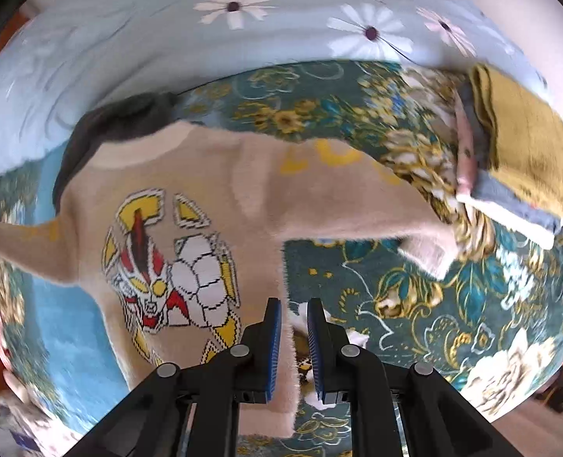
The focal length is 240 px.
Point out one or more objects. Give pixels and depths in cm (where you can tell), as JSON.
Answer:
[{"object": "light blue daisy-print quilt", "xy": [170, 38]}, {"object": "dark garment", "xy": [108, 124], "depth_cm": 29.5}, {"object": "teal floral bedspread", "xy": [423, 303], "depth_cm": 26.6}, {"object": "beige fuzzy sweater", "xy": [194, 202], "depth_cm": 26.6}]

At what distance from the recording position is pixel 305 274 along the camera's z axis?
285mm

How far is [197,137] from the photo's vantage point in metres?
0.282

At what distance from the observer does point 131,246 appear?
253mm

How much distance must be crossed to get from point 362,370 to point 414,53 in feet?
1.699

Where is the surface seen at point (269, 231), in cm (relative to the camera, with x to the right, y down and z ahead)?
(-1.4, 0.3, 26.5)

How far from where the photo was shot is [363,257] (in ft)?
0.926

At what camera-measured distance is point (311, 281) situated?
28.3 cm

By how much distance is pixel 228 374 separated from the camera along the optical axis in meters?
0.066

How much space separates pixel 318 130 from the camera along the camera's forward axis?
31.2cm

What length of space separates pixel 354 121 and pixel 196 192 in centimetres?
23.9

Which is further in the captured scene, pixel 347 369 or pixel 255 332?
pixel 255 332

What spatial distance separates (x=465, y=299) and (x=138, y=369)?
482mm

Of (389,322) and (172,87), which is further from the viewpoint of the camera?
(172,87)

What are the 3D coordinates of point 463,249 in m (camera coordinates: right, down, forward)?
(0.265, 0.028, 0.273)

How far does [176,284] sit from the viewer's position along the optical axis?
0.256 metres

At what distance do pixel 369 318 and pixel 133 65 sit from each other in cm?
61.4

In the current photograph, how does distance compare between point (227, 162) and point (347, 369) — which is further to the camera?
point (227, 162)
